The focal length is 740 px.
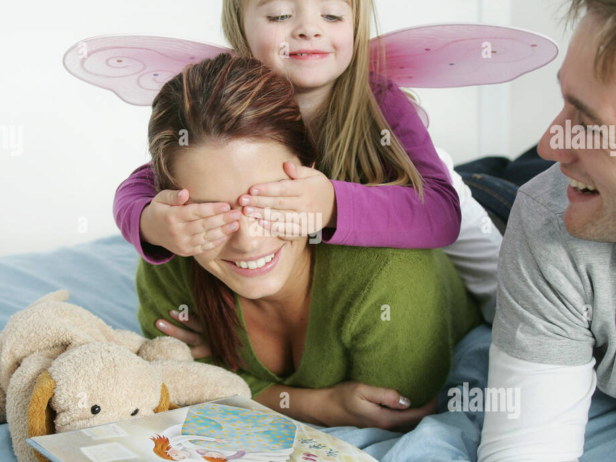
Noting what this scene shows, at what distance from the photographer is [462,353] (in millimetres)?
1346

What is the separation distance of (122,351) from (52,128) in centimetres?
162

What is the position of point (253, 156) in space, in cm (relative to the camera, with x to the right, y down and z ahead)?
(-8, -11, 107)

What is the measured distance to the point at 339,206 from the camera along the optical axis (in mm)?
1116

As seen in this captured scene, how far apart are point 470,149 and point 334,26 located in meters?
1.79

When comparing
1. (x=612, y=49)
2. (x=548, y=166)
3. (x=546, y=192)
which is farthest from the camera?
(x=548, y=166)

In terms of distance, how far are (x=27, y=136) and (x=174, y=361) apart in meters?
1.52

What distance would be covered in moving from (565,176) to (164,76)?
83cm

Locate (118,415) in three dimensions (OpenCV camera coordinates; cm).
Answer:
(-25, 24, 95)

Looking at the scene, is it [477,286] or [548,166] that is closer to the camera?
[477,286]

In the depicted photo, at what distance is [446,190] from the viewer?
4.15 feet

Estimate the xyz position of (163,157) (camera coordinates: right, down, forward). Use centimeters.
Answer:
(-22, -11, 112)

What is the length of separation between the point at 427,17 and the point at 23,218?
64.9 inches

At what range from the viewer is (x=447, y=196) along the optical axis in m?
1.25

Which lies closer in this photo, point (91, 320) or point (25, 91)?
point (91, 320)

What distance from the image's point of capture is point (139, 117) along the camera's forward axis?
2554mm

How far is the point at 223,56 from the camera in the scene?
1135mm

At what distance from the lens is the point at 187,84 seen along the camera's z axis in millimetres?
1123

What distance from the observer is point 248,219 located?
1044mm

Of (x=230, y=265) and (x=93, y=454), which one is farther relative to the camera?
(x=230, y=265)

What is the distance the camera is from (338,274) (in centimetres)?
118

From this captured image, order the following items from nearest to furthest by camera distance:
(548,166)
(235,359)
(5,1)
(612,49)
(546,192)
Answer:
(612,49), (546,192), (235,359), (548,166), (5,1)

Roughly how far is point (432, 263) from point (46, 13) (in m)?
1.71
